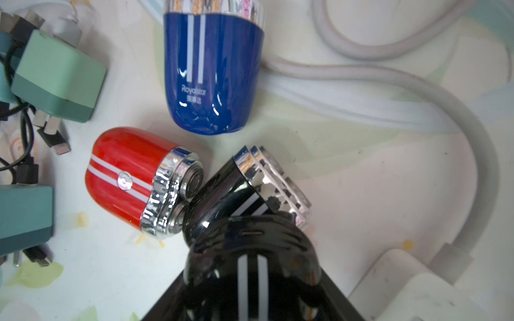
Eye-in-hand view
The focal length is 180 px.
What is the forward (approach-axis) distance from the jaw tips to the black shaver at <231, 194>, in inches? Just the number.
0.7
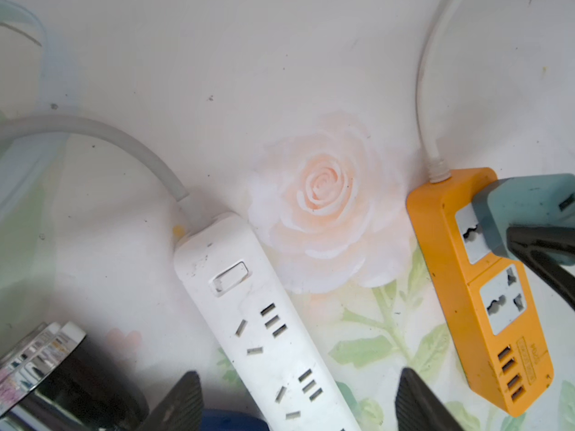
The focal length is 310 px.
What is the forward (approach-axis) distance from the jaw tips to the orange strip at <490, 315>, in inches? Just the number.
3.6
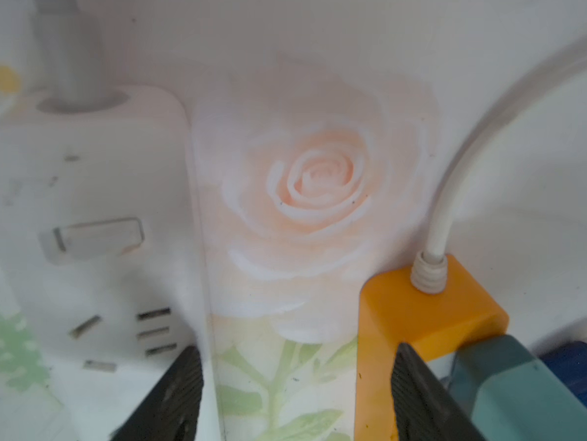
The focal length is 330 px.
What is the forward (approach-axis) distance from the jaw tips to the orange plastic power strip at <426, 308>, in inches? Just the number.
1.3
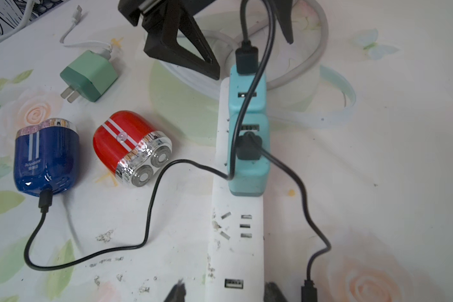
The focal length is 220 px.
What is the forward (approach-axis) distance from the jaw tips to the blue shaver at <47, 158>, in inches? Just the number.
4.6
